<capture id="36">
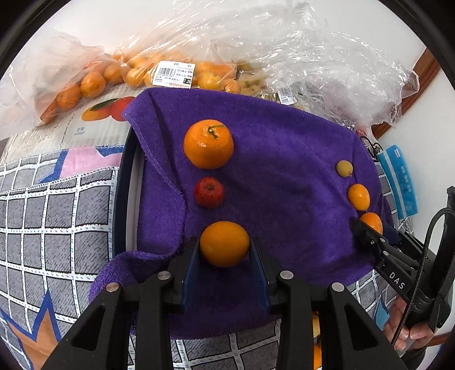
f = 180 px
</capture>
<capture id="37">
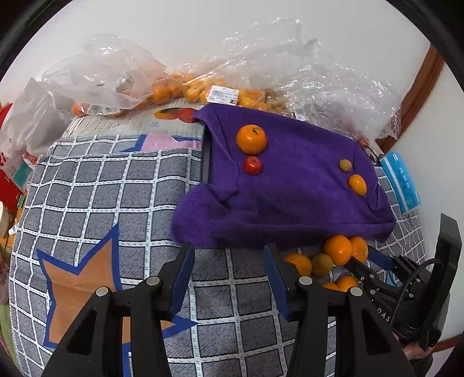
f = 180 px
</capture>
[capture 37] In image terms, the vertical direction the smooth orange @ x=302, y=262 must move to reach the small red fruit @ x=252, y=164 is up.
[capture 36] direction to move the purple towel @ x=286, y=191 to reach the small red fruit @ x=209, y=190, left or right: left
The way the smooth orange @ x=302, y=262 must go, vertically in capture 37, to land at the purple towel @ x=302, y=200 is up.
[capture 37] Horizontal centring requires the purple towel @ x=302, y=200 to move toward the left.
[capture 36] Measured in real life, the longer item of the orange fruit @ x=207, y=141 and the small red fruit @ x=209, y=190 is the orange fruit.
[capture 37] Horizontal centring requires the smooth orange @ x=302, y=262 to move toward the left.
